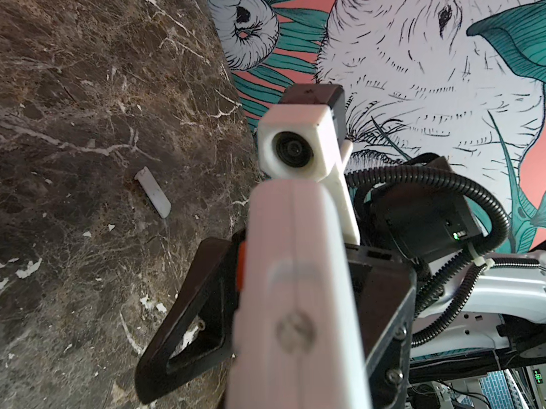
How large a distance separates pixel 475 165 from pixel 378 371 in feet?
2.27

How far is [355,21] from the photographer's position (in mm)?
730

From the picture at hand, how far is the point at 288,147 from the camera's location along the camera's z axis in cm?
15.7

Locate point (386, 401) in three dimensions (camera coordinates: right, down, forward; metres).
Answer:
(0.051, 0.081, 0.152)

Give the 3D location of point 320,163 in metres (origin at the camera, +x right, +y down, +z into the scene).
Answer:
(0.022, -0.018, 0.151)

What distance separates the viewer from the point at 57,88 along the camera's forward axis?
33.4 cm

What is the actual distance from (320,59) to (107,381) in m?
0.70

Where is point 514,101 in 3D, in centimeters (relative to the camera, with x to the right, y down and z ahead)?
(50.1, -20.1, 65.9)

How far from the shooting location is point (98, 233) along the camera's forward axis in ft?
1.10

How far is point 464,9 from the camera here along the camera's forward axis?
65.8 centimetres

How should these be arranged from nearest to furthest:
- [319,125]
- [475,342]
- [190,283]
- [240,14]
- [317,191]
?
1. [317,191]
2. [319,125]
3. [190,283]
4. [475,342]
5. [240,14]

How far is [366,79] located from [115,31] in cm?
52.5

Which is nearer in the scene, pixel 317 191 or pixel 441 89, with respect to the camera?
pixel 317 191

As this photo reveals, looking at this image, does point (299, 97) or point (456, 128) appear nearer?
point (299, 97)

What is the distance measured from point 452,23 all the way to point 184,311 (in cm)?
77.6

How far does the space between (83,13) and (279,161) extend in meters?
0.37

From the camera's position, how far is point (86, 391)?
28.8 centimetres

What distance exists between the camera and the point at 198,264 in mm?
182

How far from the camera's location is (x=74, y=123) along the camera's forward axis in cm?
34.0

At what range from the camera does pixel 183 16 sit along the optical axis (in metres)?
0.62

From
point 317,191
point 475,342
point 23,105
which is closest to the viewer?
point 317,191

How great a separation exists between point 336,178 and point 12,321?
0.820 ft

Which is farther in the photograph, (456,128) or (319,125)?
(456,128)
